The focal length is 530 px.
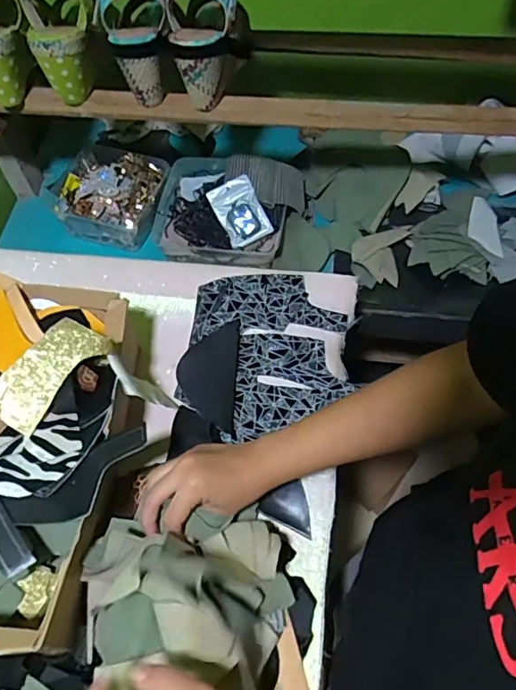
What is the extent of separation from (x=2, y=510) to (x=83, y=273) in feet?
1.057

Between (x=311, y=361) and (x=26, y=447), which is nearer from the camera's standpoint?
(x=26, y=447)

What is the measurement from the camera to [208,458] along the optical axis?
19.26 inches

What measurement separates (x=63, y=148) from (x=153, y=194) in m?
0.248

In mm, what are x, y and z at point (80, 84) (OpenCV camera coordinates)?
(-216, -317, 644)

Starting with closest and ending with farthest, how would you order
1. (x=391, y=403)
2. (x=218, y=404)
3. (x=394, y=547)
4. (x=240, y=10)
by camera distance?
(x=394, y=547) → (x=391, y=403) → (x=218, y=404) → (x=240, y=10)

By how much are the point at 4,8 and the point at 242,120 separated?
1.013 feet

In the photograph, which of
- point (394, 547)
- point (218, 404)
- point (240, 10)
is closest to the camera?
point (394, 547)

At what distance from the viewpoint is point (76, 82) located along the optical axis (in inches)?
25.17

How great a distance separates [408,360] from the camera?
3.967 feet

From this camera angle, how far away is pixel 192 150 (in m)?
0.992

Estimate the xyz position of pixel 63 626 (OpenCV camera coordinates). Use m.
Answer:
(-0.163, 0.236, 0.456)

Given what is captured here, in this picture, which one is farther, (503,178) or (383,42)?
(503,178)

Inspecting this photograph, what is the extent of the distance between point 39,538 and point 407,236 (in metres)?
0.650

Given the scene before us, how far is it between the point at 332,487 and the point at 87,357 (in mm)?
277

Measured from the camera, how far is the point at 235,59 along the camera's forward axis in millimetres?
667

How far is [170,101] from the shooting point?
667 millimetres

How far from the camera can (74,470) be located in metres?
0.468

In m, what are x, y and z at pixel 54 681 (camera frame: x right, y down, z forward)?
(-0.171, 0.281, 0.456)

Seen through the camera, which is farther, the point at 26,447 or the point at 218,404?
the point at 218,404

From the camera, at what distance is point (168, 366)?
0.631m

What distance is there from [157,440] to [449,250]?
537 millimetres

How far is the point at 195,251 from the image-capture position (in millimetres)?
803
